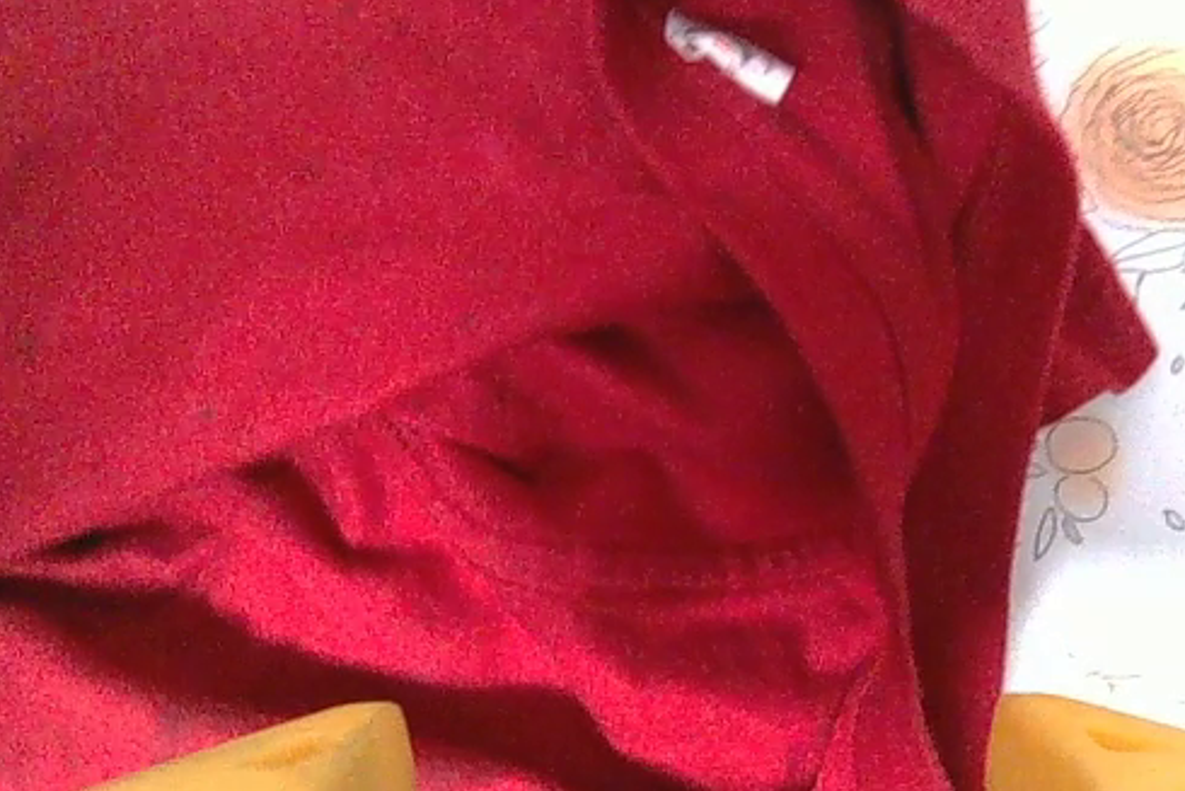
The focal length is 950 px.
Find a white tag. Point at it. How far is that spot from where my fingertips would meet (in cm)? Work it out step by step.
Where the fingertips would meet: at (701, 743), depth: about 9.3 cm
White tag: at (765, 76), depth: about 16.9 cm
Forward = object depth - fingertip depth = 16.9 - 9.3 = 7.6 cm
Right of the fingertips: about 1.2 cm
Down from the fingertips: about -9.1 cm
Total distance = sqrt(forward^2 + right^2 + down^2) = sqrt(7.6^2 + 1.2^2 + (-9.1)^2) = 11.9 cm
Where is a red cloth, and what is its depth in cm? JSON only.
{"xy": [395, 337], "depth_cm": 17.5}
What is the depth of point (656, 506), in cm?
18.0
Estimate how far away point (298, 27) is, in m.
0.185
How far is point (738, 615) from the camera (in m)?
0.177
